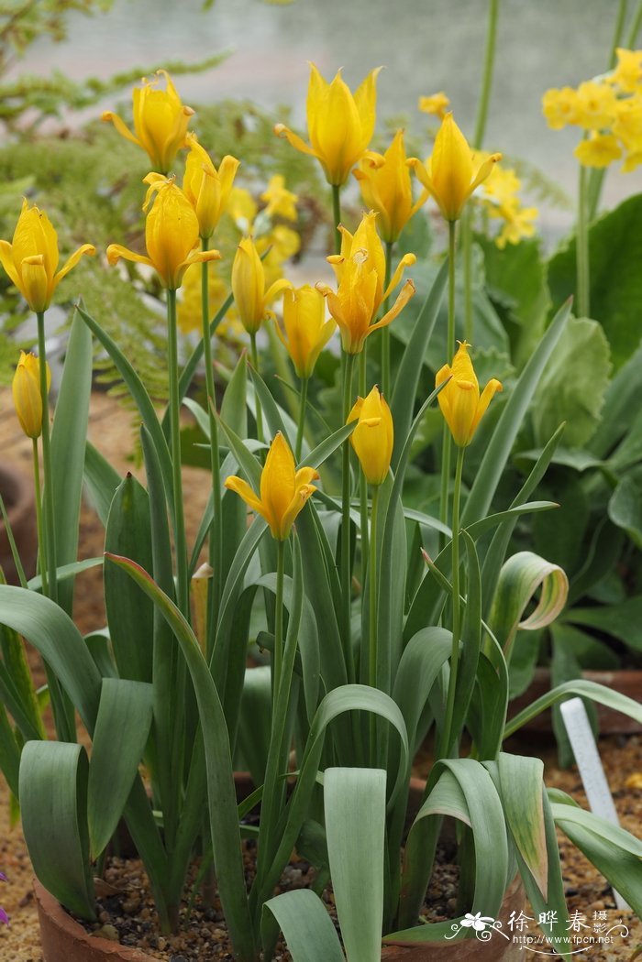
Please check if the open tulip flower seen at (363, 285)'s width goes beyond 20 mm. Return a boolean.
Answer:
true
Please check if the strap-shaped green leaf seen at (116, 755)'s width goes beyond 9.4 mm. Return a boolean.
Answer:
true
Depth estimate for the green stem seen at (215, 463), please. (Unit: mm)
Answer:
753 mm
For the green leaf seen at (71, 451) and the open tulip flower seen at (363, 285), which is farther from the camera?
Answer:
the green leaf
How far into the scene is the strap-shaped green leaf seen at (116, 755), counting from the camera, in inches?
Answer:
29 in
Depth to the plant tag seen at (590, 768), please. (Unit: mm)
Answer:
929 mm
